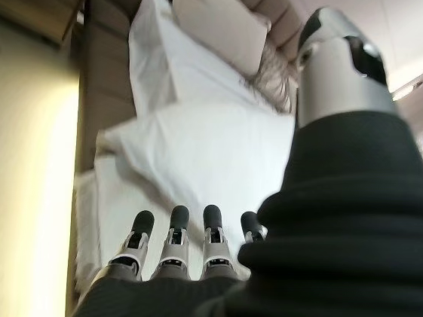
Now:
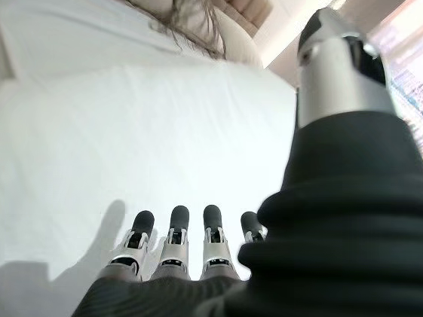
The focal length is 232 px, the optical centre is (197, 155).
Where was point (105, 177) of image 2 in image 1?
[229, 155]
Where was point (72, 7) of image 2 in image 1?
[201, 64]
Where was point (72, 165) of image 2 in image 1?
[214, 144]
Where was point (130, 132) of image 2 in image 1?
[239, 138]
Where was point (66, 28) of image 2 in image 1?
[199, 75]
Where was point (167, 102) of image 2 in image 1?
[258, 129]
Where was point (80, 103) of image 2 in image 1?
[217, 117]
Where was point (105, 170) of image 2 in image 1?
[229, 152]
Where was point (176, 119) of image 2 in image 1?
[263, 140]
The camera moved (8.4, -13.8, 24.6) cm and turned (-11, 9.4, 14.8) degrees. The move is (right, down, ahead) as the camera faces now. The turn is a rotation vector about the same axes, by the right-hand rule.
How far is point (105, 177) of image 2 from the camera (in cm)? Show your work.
In image 1: (229, 155)
Lens distortion: small
Without the rotation = (229, 155) rotated by (11, -9.4, -14.8) degrees = (184, 107)
Parallax in x = 184 - 105 = 79 px
Pixels from centre = 184 - 197 = -13 px
Depth = (focal length · move right - pixels from centre · move ahead) / parallax = (232 · 8.4 - (-13) · 24.6) / 79 = (1948.8 - (-319.8)) / 79 = 2268.6 / 79 = 28.7 cm
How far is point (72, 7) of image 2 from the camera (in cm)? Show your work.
In image 1: (201, 64)
Lens distortion: small
Without the rotation = (201, 64) rotated by (11, -9.4, -14.8) degrees = (129, 13)
Parallax in x = 129 - 72 = 57 px
Pixels from centre = 129 - 197 = -68 px
Depth = (focal length · move right - pixels from centre · move ahead) / parallax = (232 · 8.4 - (-68) · 24.6) / 57 = (1948.8 - (-1672.8)) / 57 = 3621.6 / 57 = 63.5 cm
